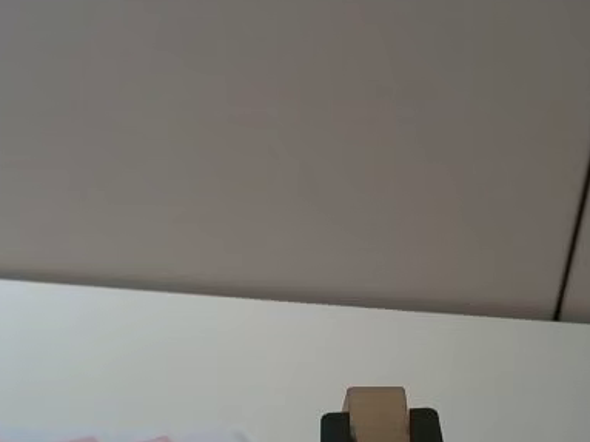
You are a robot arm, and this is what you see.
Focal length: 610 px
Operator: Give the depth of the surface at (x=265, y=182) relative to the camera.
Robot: 37.6 centimeters
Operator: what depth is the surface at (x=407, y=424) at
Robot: 15.4 centimeters
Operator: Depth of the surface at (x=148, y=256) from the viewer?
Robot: 44.3 centimeters
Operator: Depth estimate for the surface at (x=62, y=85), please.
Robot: 37.8 centimeters
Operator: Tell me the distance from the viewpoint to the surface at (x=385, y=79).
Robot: 31.5 centimeters
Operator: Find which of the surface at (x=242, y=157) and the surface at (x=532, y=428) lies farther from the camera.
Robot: the surface at (x=242, y=157)
